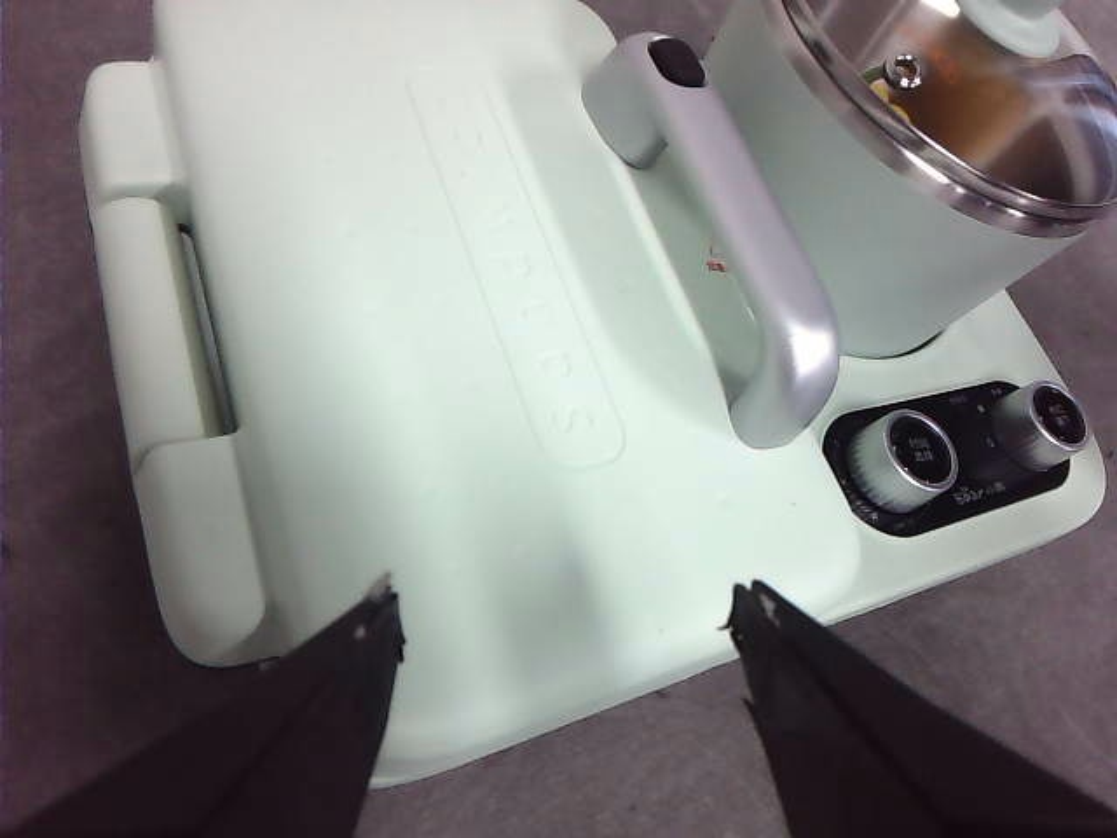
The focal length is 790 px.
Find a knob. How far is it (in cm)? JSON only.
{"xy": [901, 458], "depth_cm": 28.0}
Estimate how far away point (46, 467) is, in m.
0.25
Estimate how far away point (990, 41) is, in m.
0.27
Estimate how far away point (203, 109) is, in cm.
22.9
